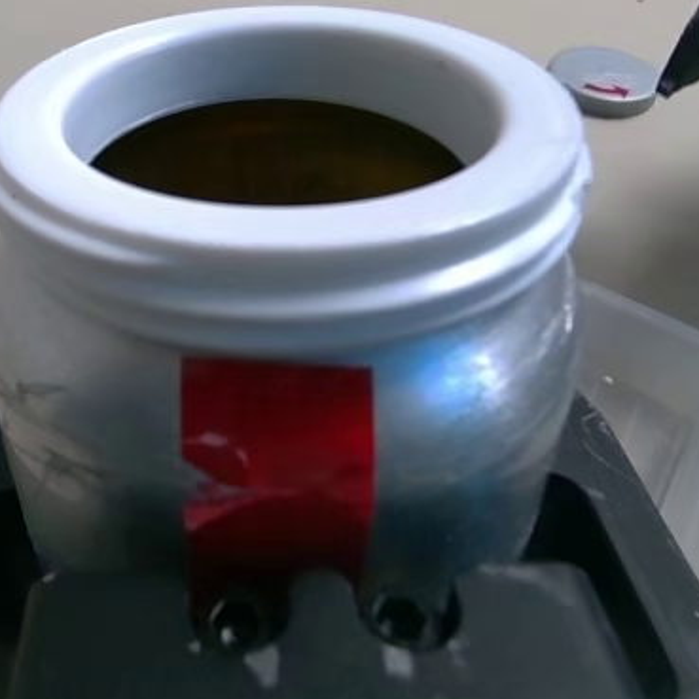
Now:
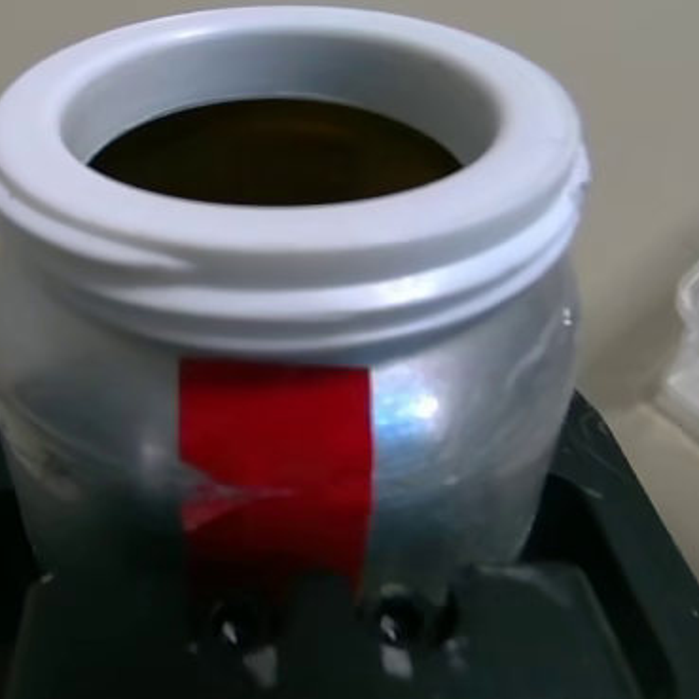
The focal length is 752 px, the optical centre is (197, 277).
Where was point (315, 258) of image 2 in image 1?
moved
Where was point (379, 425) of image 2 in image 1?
moved
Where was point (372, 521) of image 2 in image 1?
on the gripper
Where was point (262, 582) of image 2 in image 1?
on the gripper
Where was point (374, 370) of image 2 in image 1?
moved
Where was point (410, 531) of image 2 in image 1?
on the gripper
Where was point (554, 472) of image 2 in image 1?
on the gripper
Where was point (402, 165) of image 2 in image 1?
on the gripper
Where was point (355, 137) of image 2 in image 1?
on the gripper
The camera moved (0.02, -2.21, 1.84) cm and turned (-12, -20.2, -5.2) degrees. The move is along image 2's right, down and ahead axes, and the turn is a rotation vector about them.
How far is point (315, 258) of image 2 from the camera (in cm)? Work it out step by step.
Match in image 1: it moved, so can't triangulate
Depth ≈ 6.0 cm
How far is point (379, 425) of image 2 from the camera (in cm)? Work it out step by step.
Match in image 1: it moved, so can't triangulate
Depth ≈ 6.3 cm
